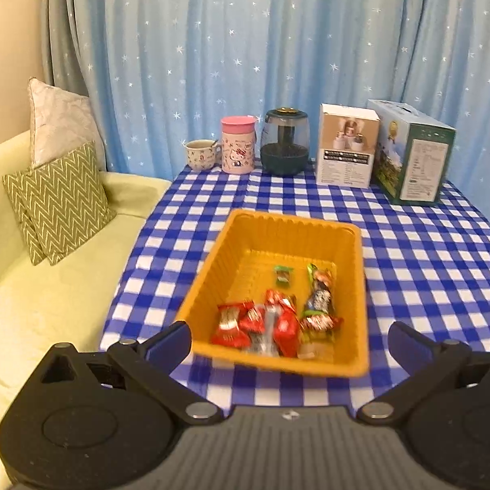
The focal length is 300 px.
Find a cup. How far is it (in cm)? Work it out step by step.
Position in the image: (201, 153)
Opposite edges: (186, 157), (219, 153)
Apparent span = √((219 - 186)² + (157 - 153)²) = 33 px
True span ≈ 8.7 cm
Distance from the camera = focal length × true span / apparent span = 300 × 8.7 / 33 = 79.1 cm
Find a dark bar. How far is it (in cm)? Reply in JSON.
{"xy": [318, 296], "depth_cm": 42.5}
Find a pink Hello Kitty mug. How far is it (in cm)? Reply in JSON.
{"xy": [238, 145], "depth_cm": 72.3}
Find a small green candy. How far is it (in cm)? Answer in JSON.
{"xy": [282, 274], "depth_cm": 46.2}
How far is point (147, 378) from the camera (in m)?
0.070
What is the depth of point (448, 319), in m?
0.423
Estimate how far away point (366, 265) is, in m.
0.513
